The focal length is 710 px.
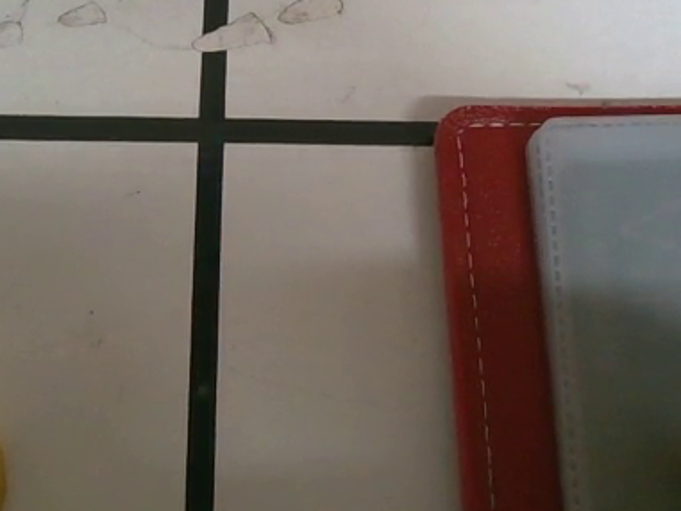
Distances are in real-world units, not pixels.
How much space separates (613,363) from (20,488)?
8.3cm

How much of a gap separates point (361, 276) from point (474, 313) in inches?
0.68

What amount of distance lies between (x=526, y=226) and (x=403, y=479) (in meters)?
0.04

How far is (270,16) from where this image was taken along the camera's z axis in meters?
0.11

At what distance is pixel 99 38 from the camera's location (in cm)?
10.8

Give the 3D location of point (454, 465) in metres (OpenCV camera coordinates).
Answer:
(0.016, 0.030, 0.104)

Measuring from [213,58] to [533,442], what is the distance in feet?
0.24

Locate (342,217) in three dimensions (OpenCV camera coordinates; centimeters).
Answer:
(0.0, -0.6, 10.7)

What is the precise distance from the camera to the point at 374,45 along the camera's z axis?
0.11 metres

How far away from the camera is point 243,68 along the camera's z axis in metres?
0.11

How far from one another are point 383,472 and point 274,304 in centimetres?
2.8

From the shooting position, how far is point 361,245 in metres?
0.11

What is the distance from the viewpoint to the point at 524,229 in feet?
0.34

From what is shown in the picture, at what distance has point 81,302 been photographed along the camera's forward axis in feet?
0.34

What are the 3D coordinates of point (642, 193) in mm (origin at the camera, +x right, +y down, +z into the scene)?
(44, -9, 101)

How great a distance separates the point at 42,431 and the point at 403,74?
75 mm

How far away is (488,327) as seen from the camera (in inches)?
3.99

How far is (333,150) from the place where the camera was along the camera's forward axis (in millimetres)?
108
